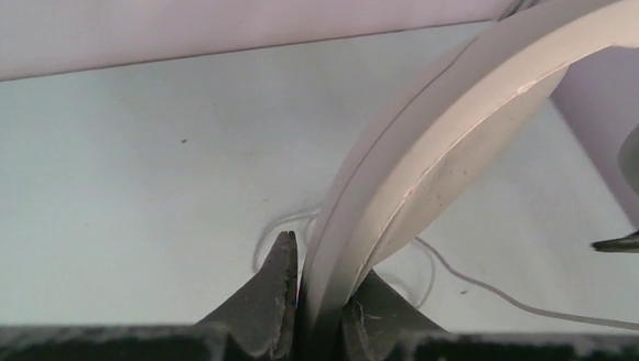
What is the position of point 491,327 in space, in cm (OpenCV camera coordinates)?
(23.2, 19.8, 62.9)

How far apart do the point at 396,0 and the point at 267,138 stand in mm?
323

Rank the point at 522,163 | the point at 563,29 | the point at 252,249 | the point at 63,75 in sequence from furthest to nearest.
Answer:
the point at 522,163 → the point at 63,75 → the point at 252,249 → the point at 563,29

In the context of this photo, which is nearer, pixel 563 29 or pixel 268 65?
pixel 563 29

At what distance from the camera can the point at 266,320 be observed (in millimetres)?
80

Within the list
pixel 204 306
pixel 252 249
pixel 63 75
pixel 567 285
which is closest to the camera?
pixel 204 306

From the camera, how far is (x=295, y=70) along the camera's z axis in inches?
29.21

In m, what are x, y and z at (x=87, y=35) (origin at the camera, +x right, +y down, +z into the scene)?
(-0.295, -0.184, 0.606)

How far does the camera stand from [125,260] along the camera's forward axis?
21.54 inches

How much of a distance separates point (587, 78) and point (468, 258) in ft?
1.441

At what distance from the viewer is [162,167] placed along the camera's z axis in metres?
0.611

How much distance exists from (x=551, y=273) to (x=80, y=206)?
0.650 meters

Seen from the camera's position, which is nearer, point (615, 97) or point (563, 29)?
point (563, 29)

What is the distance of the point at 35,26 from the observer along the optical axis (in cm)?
56.8

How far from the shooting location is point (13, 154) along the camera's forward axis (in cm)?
57.0

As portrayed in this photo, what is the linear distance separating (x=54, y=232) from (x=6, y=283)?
70 mm

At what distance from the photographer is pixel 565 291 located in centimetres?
68.6

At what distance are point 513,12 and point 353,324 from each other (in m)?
1.006

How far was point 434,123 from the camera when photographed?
8.5cm

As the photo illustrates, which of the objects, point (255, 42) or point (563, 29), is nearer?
point (563, 29)

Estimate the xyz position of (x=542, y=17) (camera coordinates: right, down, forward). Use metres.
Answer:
(0.042, -0.030, 0.087)

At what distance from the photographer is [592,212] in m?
0.769

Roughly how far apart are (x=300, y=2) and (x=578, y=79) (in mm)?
538
